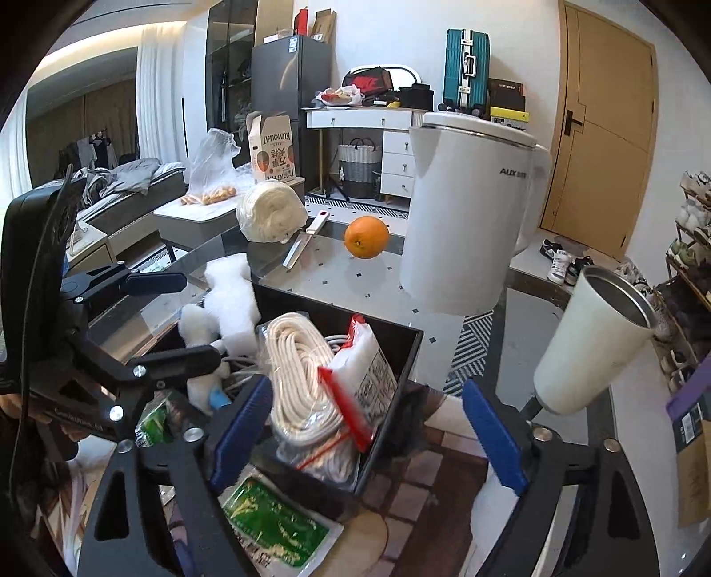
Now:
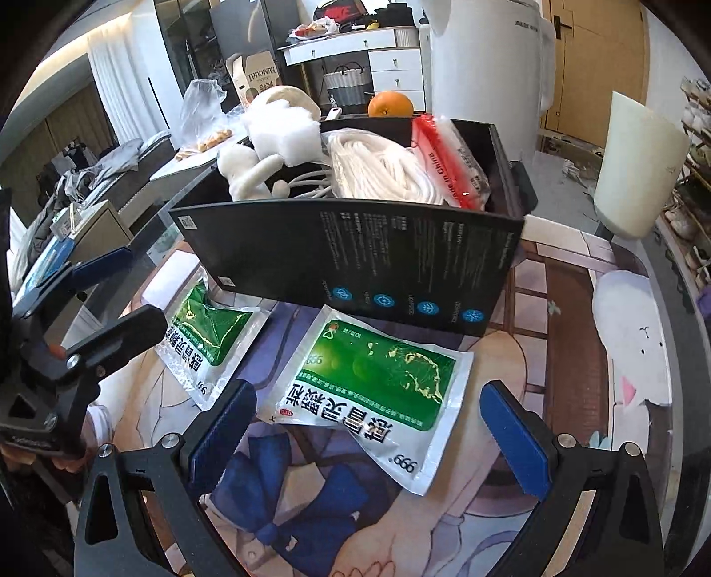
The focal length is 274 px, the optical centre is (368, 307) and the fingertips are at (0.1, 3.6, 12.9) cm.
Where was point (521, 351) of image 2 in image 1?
[386, 531]
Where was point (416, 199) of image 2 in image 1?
[317, 417]
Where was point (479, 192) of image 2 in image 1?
[371, 424]
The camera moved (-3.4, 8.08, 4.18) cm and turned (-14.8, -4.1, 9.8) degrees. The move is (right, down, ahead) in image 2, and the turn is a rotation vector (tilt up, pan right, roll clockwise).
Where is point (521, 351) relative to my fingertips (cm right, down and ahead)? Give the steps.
Same point in image 1: (386, 531)
Lens distortion: large, but it mostly cancels out here
Without the rotation = (386, 531) rotated by (14.8, 4.1, -9.8) degrees = (429, 427)
Shift in x = 429 - 521 = -92 px
Pixels from centre = 429 - 368 = 61 px
Depth = (focal length * move right - pixels from centre * move ahead) / shift = (274 * (-3.4) - 61 * 4.18) / (-92) = (-931.6 - 254.98) / (-92) = -1186.58 / (-92) = 12.9 cm
Right of the camera ~ 8.2 cm
Down from the camera ~ 2.3 cm
Offset = (right, down, depth) - fingertips = (8.2, 2.3, 12.9) - (0.1, 3.6, 12.9) = (8.1, -1.3, 0.0) cm
Between the fingers? no
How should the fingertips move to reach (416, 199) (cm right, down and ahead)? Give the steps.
Same point in image 1: (317, 417)
Lens distortion: too large to triangulate
Depth ~ 12.9 cm
Right of the camera ~ 2.4 cm
Down from the camera ~ -5.4 cm
Offset = (right, down, depth) - fingertips = (2.4, -5.4, 12.9) - (0.1, 3.6, 12.9) = (2.3, -9.0, 0.0) cm
Between the fingers? no
